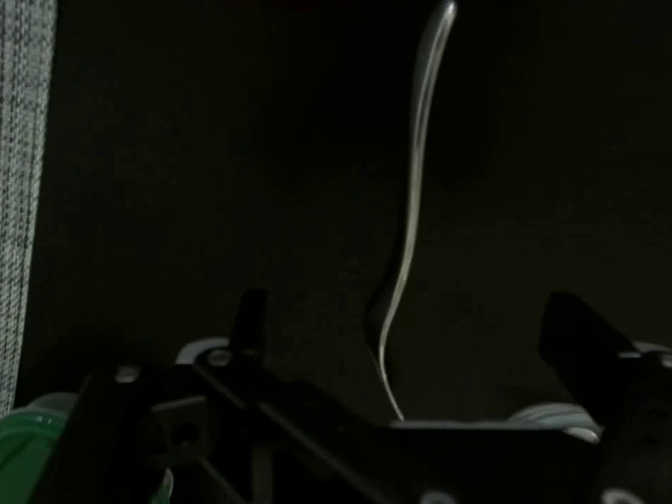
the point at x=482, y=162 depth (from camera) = 0.201 metres
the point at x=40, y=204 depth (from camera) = 0.207 metres
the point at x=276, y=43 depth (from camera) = 0.181 metres
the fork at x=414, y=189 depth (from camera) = 0.204 metres
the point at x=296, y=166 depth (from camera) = 0.201 metres
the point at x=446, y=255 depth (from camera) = 0.219 metres
